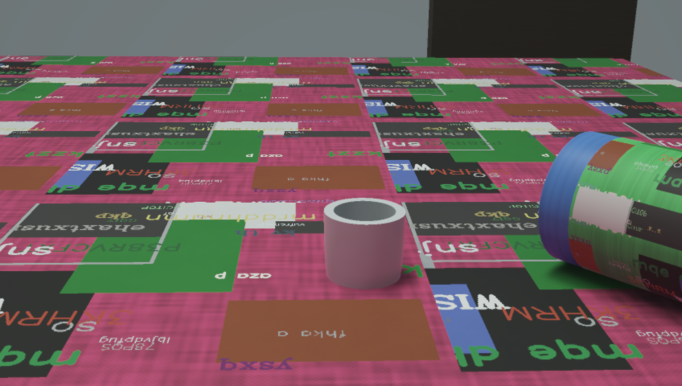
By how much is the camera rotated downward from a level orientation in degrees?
18 degrees.
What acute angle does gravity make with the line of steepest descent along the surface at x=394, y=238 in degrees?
1 degree.
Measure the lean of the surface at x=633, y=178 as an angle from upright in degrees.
45 degrees.
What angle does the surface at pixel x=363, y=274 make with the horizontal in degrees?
86 degrees.
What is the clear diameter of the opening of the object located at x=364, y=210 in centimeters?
2.6 centimeters.
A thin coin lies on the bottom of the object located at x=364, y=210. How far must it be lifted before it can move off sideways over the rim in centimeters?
2.2 centimeters.
